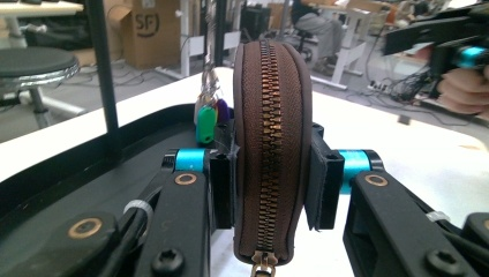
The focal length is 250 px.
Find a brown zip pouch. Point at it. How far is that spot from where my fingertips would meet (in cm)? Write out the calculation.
Where the fingertips would meet: pixel (265, 155), depth: about 11.4 cm
Brown zip pouch: pixel (272, 77), depth: about 8.7 cm
Ahead = object depth - fingertip depth = 8.7 - 11.4 = -2.7 cm
Right of the fingertips: about 0.0 cm
Down from the fingertips: about -2.8 cm
Straight-line distance = sqrt(ahead^2 + right^2 + down^2) = sqrt((-2.7)^2 + 0.0^2 + (-2.8)^2) = 3.9 cm
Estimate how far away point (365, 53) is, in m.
2.920
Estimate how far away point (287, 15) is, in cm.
342.7
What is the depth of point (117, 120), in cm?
25.2
